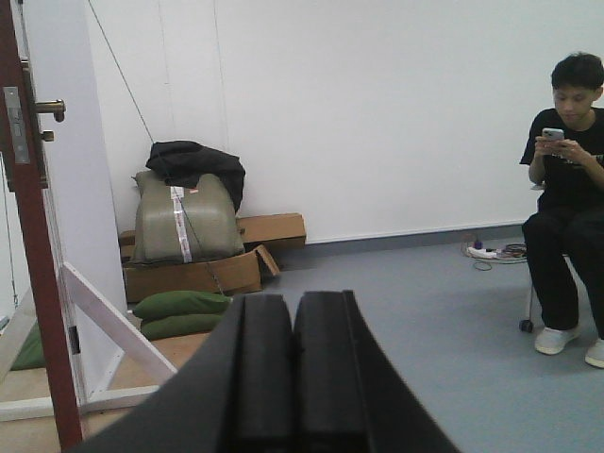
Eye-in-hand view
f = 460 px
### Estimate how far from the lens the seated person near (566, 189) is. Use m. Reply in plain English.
Relative to the camera, the seated person near (566, 189) sits at a depth of 1.90 m.

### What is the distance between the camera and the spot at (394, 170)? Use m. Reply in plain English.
The spot at (394, 170) appears at a camera distance of 3.35 m.

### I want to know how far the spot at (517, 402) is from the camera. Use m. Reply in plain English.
The spot at (517, 402) appears at a camera distance of 1.63 m.

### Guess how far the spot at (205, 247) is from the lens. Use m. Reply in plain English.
The camera depth at the spot at (205, 247) is 2.67 m.

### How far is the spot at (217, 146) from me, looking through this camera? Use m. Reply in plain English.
Seen from the camera, the spot at (217, 146) lies at a depth of 3.19 m.

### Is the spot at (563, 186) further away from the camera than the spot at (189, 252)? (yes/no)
no

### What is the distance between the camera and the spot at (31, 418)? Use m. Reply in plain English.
The spot at (31, 418) appears at a camera distance of 1.52 m.

